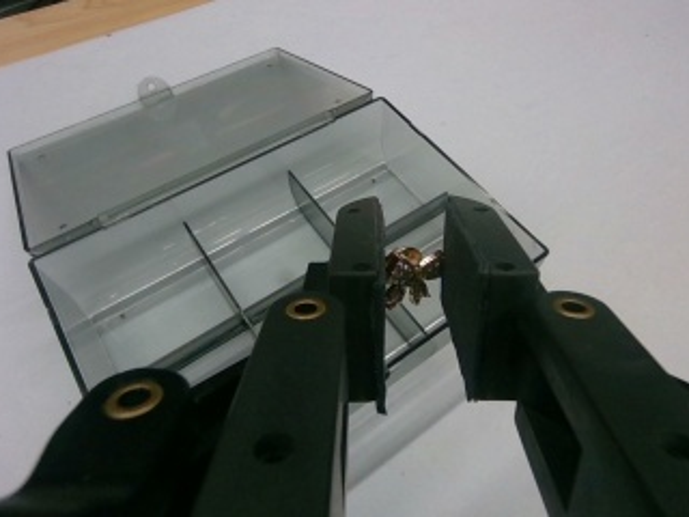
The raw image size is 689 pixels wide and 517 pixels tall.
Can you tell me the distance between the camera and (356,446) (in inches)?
7.88

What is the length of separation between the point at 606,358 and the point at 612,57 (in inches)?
14.74

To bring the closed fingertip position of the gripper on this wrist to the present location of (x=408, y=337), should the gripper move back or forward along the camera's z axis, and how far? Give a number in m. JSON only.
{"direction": "forward", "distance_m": 0.109}

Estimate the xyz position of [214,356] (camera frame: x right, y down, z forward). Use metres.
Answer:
(-0.058, 0.044, 0.214)

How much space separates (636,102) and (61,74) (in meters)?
0.409

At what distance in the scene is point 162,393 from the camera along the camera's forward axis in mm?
65

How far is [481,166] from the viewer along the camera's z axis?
0.943ft

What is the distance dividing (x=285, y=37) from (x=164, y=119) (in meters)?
0.120

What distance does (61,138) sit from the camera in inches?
11.90

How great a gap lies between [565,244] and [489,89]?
136mm

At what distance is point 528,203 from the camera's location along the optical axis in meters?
0.270

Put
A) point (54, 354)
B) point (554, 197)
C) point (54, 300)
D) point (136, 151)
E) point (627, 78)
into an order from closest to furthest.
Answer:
1. point (54, 300)
2. point (54, 354)
3. point (554, 197)
4. point (136, 151)
5. point (627, 78)

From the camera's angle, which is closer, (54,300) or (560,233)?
(54,300)

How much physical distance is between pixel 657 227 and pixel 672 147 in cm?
7.4

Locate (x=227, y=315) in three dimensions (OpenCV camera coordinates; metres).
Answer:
(-0.056, 0.028, 0.231)

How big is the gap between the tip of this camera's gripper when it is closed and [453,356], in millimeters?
124

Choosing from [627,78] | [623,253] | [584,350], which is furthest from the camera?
[627,78]

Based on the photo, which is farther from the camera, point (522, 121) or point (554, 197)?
point (522, 121)

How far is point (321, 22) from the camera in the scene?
37.5cm

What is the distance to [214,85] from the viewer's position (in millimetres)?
331

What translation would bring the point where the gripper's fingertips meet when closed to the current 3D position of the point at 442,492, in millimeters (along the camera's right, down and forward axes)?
(22, 95, 79)

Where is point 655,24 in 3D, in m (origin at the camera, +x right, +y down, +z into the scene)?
(0.260, -0.196, 0.370)

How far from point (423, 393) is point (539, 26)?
0.321m

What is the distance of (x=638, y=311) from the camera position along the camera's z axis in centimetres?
23.0

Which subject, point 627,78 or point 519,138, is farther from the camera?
point 627,78

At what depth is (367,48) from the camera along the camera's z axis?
355mm

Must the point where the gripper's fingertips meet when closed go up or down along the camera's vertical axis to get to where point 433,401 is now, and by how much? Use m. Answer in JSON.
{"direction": "down", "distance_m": 0.063}
